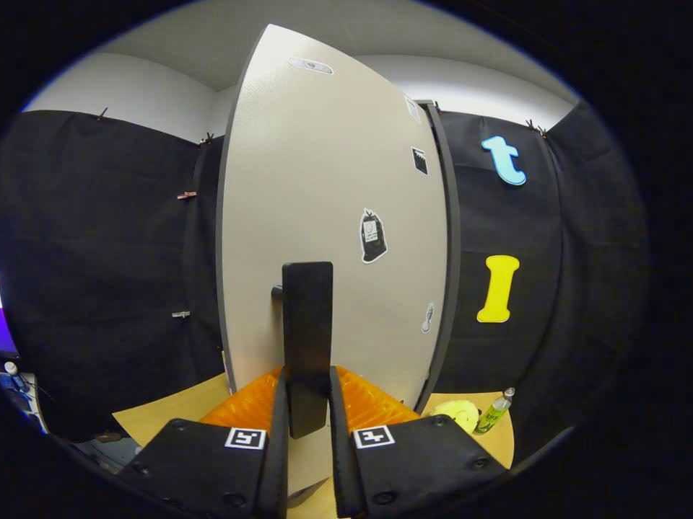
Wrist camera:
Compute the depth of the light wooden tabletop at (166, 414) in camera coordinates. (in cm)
39.9 cm
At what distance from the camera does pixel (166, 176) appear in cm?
78.7 cm
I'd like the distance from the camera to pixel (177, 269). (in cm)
86.6 cm
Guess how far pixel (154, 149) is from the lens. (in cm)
69.5 cm
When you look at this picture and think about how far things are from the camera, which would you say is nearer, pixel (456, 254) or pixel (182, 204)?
Pixel (456, 254)
